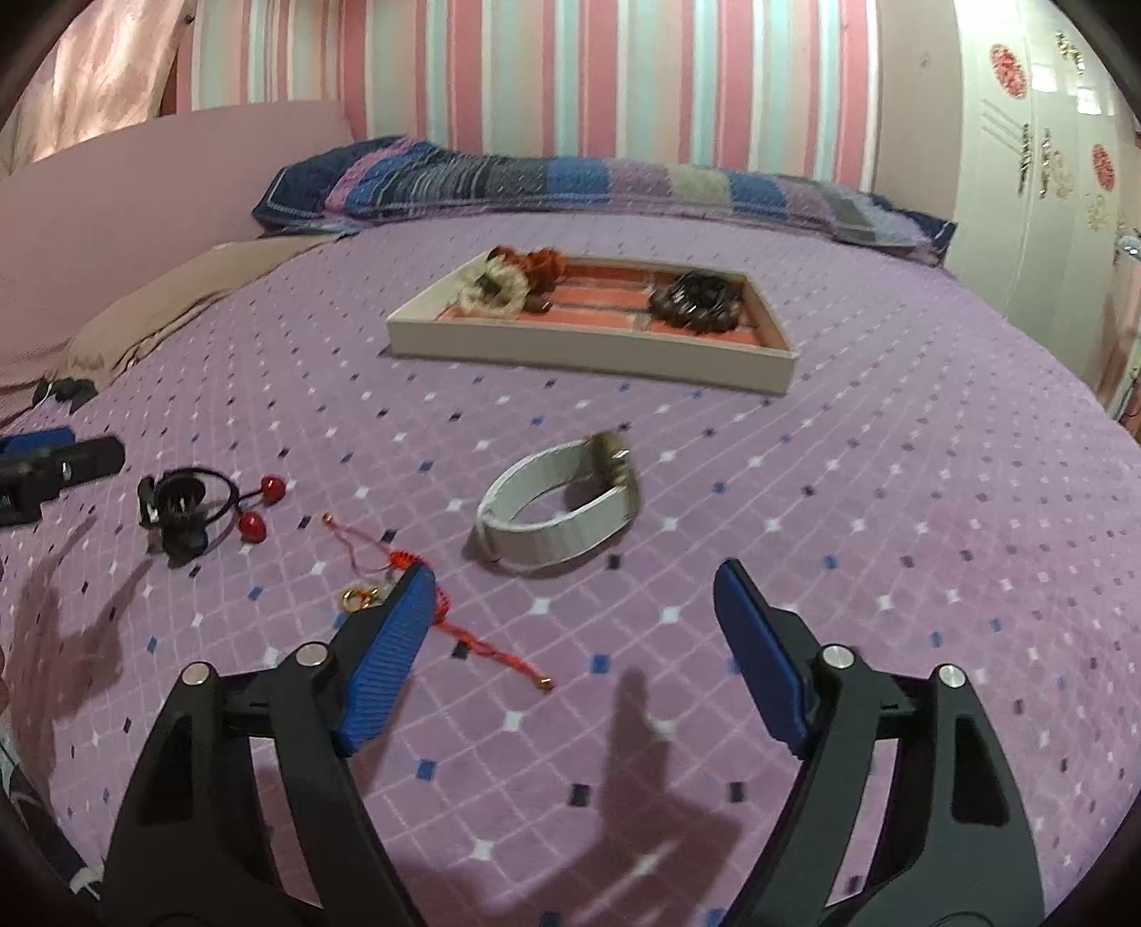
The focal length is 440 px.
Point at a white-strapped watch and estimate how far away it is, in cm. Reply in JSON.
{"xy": [553, 542], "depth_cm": 17.1}
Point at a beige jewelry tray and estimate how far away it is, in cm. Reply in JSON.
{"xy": [612, 342], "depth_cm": 30.8}
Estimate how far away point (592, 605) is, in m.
0.17
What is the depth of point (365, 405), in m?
0.29
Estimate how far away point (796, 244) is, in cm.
83.2
